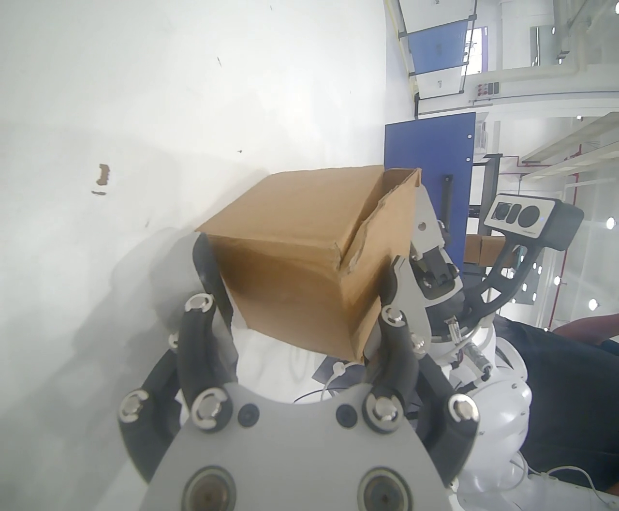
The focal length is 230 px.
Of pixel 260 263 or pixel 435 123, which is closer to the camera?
pixel 260 263

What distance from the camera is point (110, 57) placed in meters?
0.082

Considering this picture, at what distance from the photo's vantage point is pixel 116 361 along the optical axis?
0.092m

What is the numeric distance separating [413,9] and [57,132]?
4.703m

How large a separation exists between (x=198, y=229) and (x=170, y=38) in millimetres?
92

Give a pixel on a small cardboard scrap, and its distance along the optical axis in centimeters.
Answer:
(104, 176), 8.5 centimeters

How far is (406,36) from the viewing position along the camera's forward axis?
3.412m

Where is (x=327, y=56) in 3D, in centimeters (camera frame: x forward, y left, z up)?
(24.3, -2.8, 21.6)

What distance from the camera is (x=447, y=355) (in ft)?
0.667

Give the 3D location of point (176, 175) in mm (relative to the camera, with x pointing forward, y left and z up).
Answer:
(111, 61, 39)

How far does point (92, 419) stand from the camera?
0.084 m

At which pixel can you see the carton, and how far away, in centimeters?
(290, 218), 10.5 centimeters

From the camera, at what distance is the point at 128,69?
8.8cm

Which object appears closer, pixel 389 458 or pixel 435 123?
pixel 389 458

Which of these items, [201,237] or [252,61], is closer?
[201,237]

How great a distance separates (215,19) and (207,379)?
0.181 metres

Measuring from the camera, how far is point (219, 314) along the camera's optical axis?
3.65 inches

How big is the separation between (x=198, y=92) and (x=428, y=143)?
1.789 ft

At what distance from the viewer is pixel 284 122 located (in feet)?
0.614
